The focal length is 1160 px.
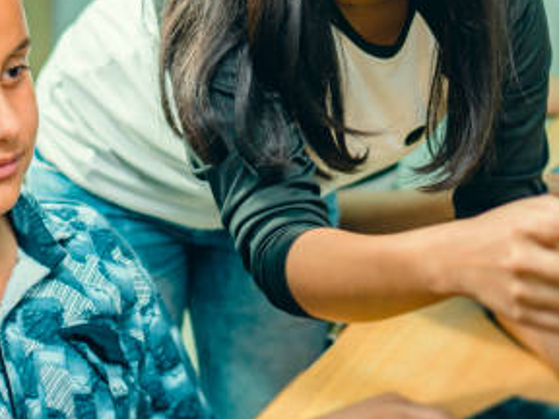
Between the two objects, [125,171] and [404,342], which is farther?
[125,171]

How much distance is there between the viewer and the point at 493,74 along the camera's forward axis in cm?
109

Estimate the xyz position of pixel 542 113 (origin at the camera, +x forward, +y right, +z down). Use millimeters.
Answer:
(1131, 259, -95)

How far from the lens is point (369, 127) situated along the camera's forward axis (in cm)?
116

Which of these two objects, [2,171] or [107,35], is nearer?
[2,171]

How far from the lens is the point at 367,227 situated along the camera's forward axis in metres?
1.37

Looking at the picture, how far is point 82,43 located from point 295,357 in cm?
46

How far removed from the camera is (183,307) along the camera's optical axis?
1444mm

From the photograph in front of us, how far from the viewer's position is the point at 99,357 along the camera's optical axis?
1.00 metres

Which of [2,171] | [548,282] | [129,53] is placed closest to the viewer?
[548,282]

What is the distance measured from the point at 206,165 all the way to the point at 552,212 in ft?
1.28

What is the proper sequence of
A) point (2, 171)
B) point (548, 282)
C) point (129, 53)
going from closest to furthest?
point (548, 282), point (2, 171), point (129, 53)

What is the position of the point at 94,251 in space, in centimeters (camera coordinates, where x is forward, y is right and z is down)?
(106, -17, 4)

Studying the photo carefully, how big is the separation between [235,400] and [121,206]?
1.00 ft

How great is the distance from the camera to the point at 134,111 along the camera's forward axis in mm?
1284

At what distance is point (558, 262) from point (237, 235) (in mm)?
349

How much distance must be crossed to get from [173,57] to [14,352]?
29 centimetres

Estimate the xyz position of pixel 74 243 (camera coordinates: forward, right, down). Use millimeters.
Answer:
(1048, -180, 30)

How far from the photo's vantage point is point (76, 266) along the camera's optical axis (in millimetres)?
1027

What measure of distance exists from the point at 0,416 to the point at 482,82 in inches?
20.4

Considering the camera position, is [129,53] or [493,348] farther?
[129,53]

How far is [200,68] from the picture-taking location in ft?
3.29

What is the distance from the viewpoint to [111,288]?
104 cm
